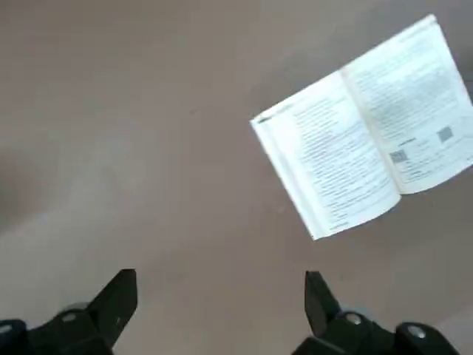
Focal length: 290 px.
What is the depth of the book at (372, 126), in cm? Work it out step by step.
Real size ≈ 23.7 cm
Opposite edges: (341, 68), (409, 193)
Apparent size = sqrt((409 - 341)^2 + (193 - 68)^2) = 142 px
Distance = focal length * real size / apparent size = 290 * 23.7 / 142 = 48.4 cm
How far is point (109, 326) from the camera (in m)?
0.11
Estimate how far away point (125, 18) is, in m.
0.44
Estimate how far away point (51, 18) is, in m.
0.44
